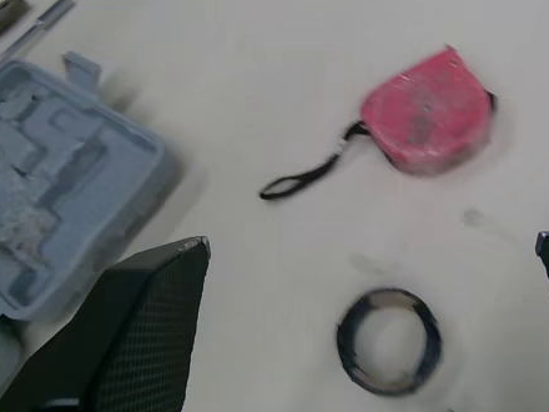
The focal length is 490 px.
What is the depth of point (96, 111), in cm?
31.1
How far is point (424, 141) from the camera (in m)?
0.232
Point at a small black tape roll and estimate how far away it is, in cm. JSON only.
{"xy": [378, 299], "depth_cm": 21.3}
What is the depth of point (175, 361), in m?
0.081
